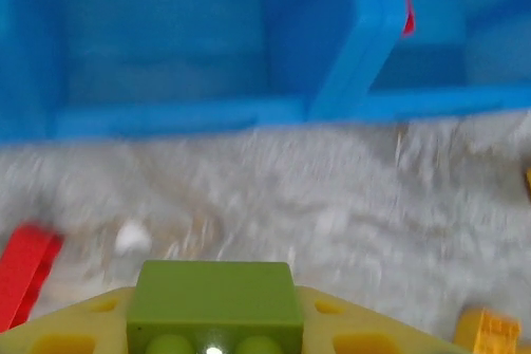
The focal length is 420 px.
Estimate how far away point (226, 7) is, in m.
0.27
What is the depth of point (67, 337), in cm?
7.0
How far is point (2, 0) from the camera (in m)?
0.14
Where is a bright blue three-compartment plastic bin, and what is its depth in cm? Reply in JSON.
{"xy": [58, 21], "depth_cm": 23.4}
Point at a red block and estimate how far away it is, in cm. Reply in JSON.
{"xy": [25, 264], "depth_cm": 21.6}
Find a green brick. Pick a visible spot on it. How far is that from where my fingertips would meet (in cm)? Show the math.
Where the fingertips would meet: pixel (213, 313), depth: about 9.3 cm
Green brick: pixel (215, 328), depth: about 6.9 cm
Forward = object depth - fingertip depth = 6.9 - 9.3 = -2.4 cm
Right of the fingertips: about 0.0 cm
Down from the fingertips: about -0.7 cm
Total distance = sqrt(forward^2 + right^2 + down^2) = sqrt((-2.4)^2 + 0.0^2 + (-0.7)^2) = 2.5 cm
